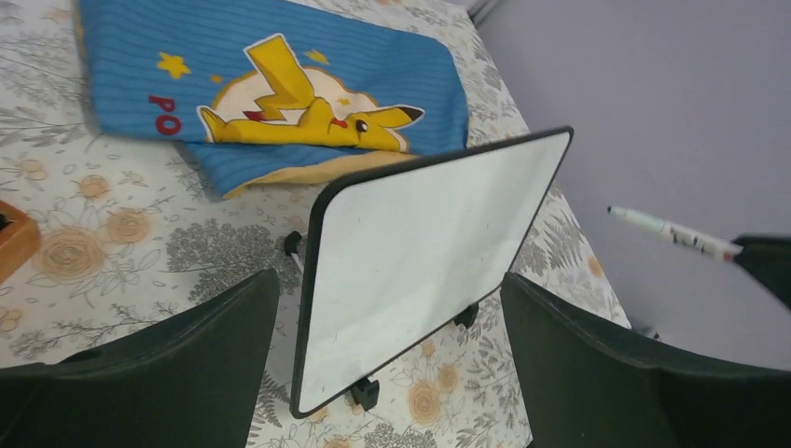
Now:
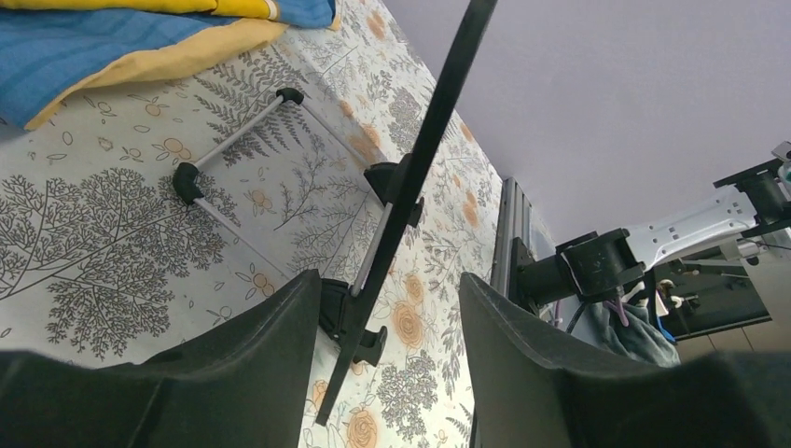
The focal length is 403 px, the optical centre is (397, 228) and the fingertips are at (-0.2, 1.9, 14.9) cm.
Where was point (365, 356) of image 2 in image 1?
[363, 400]
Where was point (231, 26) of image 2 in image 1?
[364, 155]
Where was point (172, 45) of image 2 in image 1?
[314, 165]
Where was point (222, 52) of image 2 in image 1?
[343, 171]
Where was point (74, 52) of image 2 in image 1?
[259, 165]
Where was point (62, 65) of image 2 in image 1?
[250, 171]
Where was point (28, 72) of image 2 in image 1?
[233, 173]
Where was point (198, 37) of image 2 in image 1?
[333, 161]
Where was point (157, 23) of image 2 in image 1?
[312, 152]
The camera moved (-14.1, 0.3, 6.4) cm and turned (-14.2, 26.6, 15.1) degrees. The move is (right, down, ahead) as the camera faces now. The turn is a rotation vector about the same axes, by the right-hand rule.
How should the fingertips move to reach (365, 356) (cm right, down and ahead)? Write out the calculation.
In image 1: (363, 400)
Lens distortion: small
Corrected for the turn = (363, 400) rotated by (14.2, -26.6, -15.1) degrees = (203, 334)
Disparity in x = 203 − 365 = -162 px
Pixels from centre = 203 − 397 = -194 px
Depth = (focal length × move right − pixels from centre × move ahead) / disparity = (403 × (-14.1) − (-194) × 6.4) / (-162) = (-5682.3 − (-1241.6)) / (-162) = -4440.7 / (-162) = 27.4 cm
Right of the camera = (x − centre x) × depth / focal length = (365 − 397) × 27.4 / 403 = -2.2 cm
Down from the camera = (y − centre y) × depth / focal length = (356 − 228) × 27.4 / 403 = 8.7 cm
From the fingertips = (right, down, depth) − fingertips = (-2.2, 8.7, 27.4) − (-0.2, 1.9, 14.9) = (-2.0, 6.8, 12.5) cm
Between the fingers? no
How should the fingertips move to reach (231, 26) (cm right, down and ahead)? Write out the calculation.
In image 1: (364, 155)
Lens distortion: small
Corrected for the turn = (364, 155) rotated by (14.2, -26.6, -15.1) degrees = (100, 63)
Disparity in x = 100 − 231 = -131 px
Pixels from centre = 100 − 397 = -297 px
Depth = (focal length × move right − pixels from centre × move ahead) / disparity = (403 × (-14.1) − (-297) × 6.4) / (-131) = (-5682.3 − (-1900.8)) / (-131) = -3781.5 / (-131) = 28.9 cm
Right of the camera ≈ -12.0 cm
Down from the camera ≈ -14.7 cm
From the fingertips = (right, down, depth) − fingertips = (-12.0, -14.7, 28.9) − (-0.2, 1.9, 14.9) = (-11.8, -16.6, 14.0) cm
Between the fingers? no
